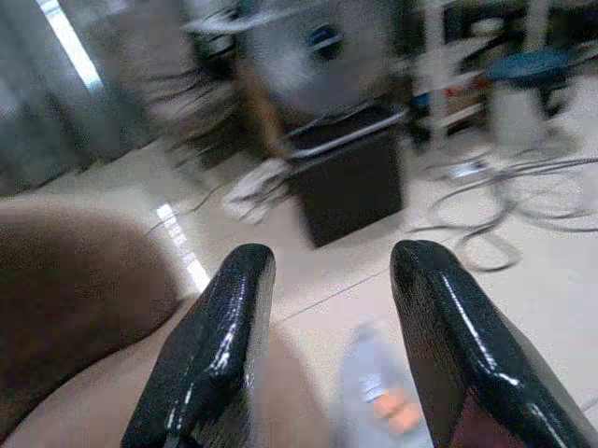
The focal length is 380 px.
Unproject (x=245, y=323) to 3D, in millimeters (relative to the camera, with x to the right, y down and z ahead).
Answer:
(-10, 17, 65)

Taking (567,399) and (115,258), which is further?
(115,258)

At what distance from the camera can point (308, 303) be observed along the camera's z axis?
1.084m

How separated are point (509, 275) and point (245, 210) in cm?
96.7

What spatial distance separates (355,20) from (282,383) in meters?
0.944

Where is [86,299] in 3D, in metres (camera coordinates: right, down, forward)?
(-0.357, 0.125, 0.628)

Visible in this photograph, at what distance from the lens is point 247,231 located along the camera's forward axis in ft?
4.780

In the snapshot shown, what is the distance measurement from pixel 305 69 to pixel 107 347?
0.834 m

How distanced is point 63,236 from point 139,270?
0.129m

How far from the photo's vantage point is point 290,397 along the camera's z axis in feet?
1.748

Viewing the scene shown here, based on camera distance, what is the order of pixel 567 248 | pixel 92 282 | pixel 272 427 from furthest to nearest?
pixel 567 248 > pixel 92 282 > pixel 272 427

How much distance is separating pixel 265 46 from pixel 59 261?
2.478ft

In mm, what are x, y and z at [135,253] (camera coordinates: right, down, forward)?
(-290, 52, 663)

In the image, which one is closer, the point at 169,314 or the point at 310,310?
the point at 169,314

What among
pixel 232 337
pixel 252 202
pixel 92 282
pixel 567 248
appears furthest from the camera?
pixel 252 202

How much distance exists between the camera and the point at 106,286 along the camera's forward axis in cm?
63.5

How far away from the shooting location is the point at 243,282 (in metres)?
0.074

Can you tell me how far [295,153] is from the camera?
3.751 feet

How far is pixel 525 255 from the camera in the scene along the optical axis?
102.2cm

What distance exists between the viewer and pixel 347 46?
1056mm

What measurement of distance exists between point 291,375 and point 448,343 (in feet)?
1.804

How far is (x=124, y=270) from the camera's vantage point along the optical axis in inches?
25.41
